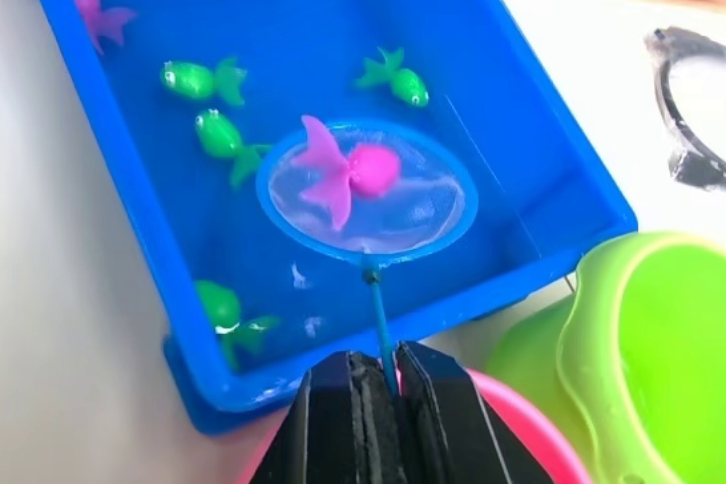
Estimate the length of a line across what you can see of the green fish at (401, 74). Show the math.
Real size ≈ 3.6 cm
Endpoints: (364, 62), (424, 82)
Apparent size = √((424 - 364)² + (82 - 62)²) = 63 px
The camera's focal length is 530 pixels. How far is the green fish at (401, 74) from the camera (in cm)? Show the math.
Depth = focal length · real size / apparent size = 530 · 3.6 / 63 = 30.3 cm
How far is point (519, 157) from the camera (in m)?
0.264
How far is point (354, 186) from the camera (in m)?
0.191
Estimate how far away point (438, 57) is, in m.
0.287
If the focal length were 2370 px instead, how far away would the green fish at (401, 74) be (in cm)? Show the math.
Depth = focal length · real size / apparent size = 2370 · 3.6 / 63 = 135.4 cm
